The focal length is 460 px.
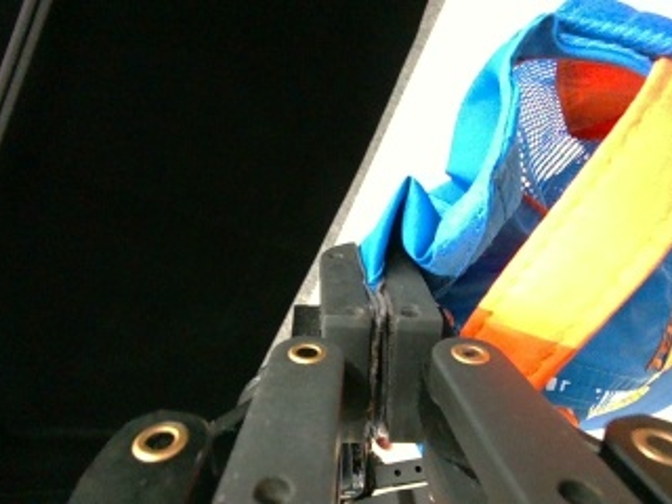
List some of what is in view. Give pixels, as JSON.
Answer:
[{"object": "broad orange-yellow band", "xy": [612, 198]}]

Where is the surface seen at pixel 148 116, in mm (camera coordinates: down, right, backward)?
(-308, -427, -1022)

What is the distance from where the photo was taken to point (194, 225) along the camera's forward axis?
3.881 feet

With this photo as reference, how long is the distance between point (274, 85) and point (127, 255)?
0.56 metres

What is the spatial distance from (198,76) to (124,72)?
158 mm

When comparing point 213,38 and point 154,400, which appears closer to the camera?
point 213,38

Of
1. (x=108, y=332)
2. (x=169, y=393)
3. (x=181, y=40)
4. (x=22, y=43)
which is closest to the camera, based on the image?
(x=22, y=43)

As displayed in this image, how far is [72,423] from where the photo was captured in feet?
4.09

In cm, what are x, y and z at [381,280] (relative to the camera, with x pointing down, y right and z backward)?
(0.6, 1.0, -10.1)

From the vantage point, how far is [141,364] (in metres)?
1.27

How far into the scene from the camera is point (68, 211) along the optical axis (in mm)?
1018

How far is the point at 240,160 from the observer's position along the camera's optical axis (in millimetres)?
1173

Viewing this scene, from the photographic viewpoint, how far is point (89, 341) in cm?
117.3

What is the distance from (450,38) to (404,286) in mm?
524

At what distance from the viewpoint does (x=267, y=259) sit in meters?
1.33

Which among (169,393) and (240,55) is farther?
(169,393)

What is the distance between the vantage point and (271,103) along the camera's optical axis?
1.15 meters

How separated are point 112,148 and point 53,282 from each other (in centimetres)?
35.7
